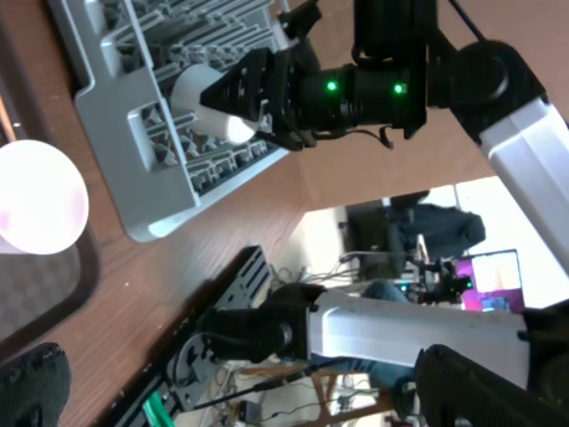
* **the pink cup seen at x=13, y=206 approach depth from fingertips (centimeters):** 16.6
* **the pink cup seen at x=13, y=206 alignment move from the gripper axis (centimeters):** 14.7 to the left, then 3.2 down
